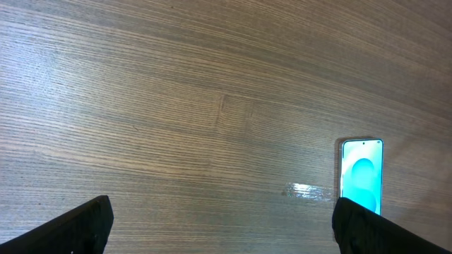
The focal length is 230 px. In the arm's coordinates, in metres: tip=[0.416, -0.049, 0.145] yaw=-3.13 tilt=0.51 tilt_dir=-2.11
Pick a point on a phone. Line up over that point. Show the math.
Phone: pixel (360, 184)
Spot straight below the gripper: (183, 154)
Error right in the image ≈ 0.237 m
Error up in the image ≈ -0.049 m
Image right, in the arm's axes = (cos(yaw), sin(yaw)) = (cos(-3.13), sin(-3.13)) = (-1.000, -0.012)
Image up, in the arm's axes = (-sin(yaw), cos(yaw)) = (0.012, -1.000)
Move = error right × image right + error up × image up = 0.237 × (-1.000, -0.012) + (-0.049) × (0.012, -1.000) = (-0.238, 0.046) m
New position = tip + move = (0.416, -0.049) + (-0.238, 0.046) = (0.178, -0.003) m
Length of the move = √((-0.238)² + 0.046²) = 0.242 m
Lined up before moving (within 0.02 m)? 0.242 ≥ 0.02, so no
